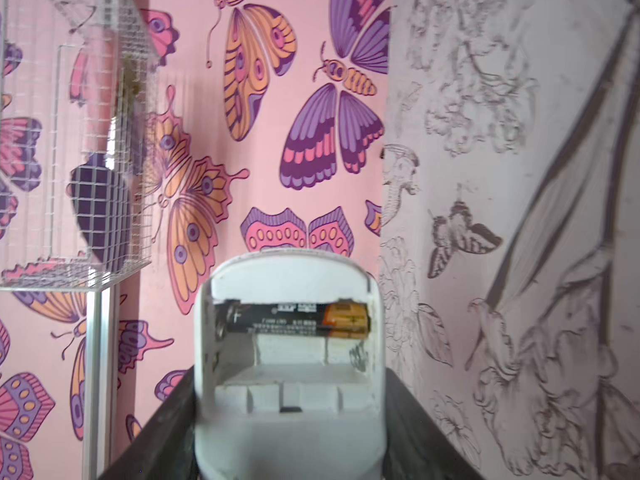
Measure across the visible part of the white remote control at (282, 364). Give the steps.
Real size ≈ 5.5 cm
Edge pixels: (194, 365), (383, 364)
Size in the image = √((383 - 194)² + (365 - 364)²) = 189 px
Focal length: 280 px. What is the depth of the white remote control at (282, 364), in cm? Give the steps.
Depth = focal length × real size / size in the image = 280 × 5.5 / 189 = 8.1 cm
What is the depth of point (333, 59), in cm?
44.8
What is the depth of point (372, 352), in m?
0.084
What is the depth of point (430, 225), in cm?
30.2
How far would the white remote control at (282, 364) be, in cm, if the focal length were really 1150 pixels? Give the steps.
Depth = focal length × real size / size in the image = 1150 × 5.5 / 189 = 33.5 cm
